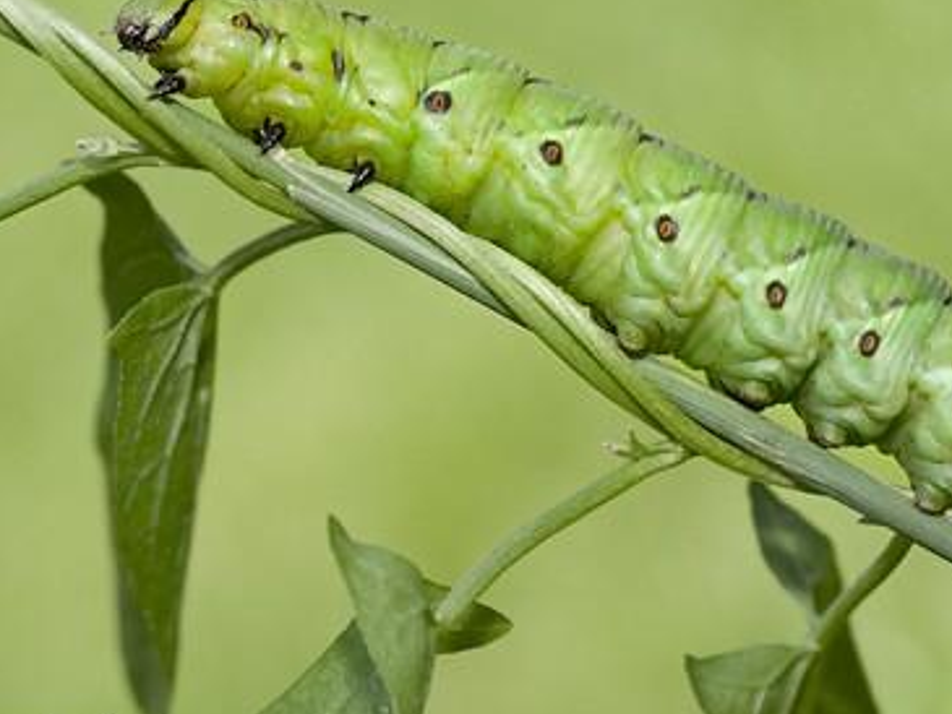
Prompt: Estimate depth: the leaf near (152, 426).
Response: Close to 0.262 metres.

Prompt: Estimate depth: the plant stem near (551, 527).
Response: Close to 0.238 metres.

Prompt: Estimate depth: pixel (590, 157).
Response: Close to 0.268 metres.

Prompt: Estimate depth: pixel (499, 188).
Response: Close to 0.268 metres.

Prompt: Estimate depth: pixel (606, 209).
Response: Close to 0.268 metres.

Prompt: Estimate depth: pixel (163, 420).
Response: Close to 0.263 metres.

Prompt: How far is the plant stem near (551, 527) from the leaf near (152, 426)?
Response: About 0.039 metres.

